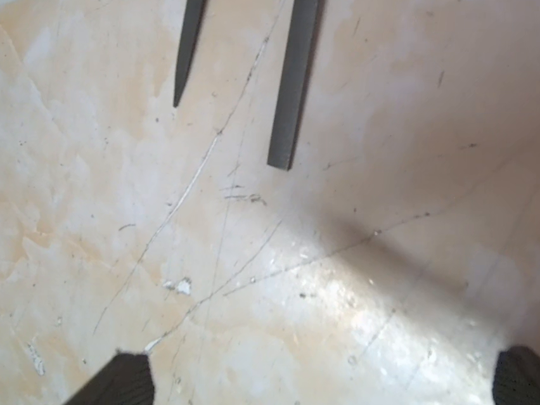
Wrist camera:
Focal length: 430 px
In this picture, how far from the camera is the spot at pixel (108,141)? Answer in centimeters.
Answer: 17.8
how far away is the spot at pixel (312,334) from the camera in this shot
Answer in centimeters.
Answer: 13.5
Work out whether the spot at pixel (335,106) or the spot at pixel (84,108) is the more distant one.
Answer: spot at pixel (84,108)
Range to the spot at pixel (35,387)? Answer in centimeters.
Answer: 24.1
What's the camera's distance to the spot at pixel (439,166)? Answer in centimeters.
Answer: 10.3
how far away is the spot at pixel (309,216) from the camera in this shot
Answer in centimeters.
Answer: 12.8
